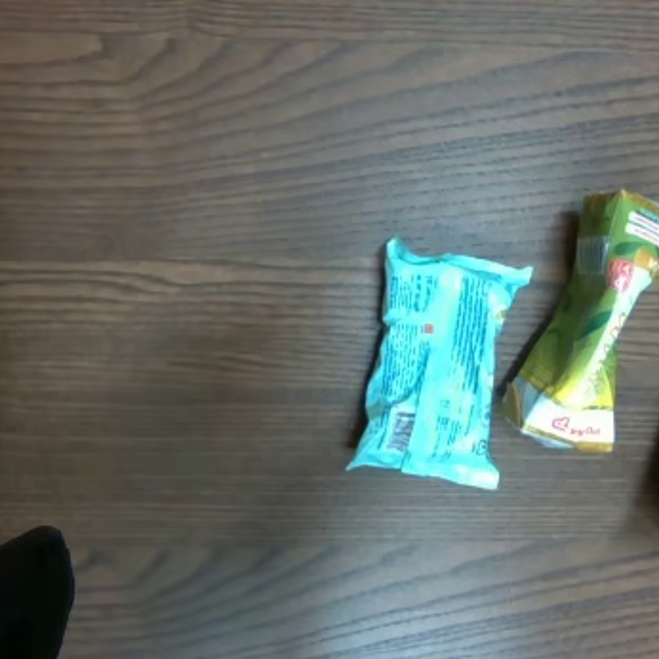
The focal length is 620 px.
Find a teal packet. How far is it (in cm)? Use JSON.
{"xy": [452, 292], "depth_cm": 32.6}
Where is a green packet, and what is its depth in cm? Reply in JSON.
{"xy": [639, 240], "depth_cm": 29.5}
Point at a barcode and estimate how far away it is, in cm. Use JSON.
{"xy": [402, 425], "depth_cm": 33.1}
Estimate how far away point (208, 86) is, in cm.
34.1
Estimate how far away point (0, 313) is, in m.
0.340
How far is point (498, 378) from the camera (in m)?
0.358
